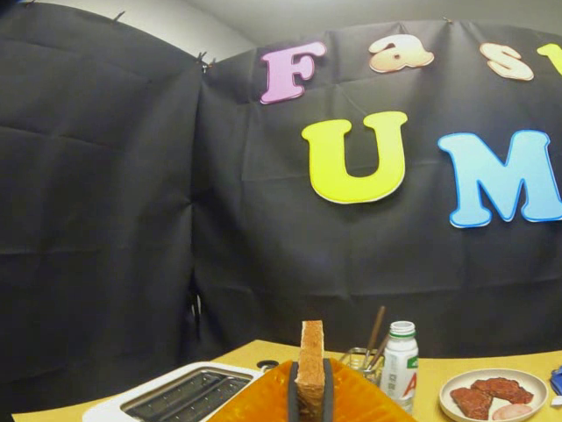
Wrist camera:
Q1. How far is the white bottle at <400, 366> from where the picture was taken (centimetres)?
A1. Depth: 31.5 centimetres.

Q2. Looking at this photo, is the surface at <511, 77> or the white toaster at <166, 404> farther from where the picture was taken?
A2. The surface at <511, 77> is further away.

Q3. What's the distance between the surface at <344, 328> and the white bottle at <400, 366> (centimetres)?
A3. Approximately 37.5 centimetres.

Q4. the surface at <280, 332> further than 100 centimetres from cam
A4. no

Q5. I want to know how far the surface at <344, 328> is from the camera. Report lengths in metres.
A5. Around 0.675 metres.

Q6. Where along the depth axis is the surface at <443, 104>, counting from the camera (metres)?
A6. I'd say 0.652 metres.

